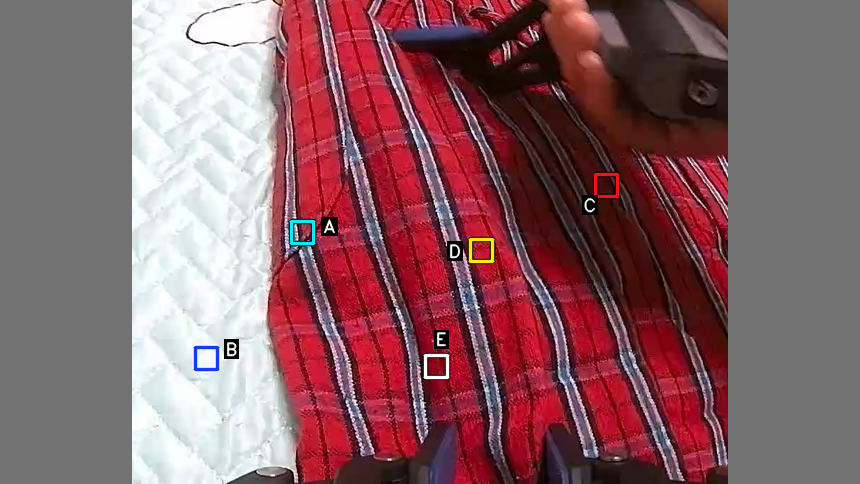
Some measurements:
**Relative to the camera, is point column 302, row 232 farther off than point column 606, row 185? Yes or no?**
No.

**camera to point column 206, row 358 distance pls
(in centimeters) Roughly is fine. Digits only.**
15

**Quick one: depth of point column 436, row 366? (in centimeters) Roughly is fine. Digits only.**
15

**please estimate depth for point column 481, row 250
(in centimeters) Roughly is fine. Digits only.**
16

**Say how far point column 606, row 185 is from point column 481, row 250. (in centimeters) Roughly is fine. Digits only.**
9

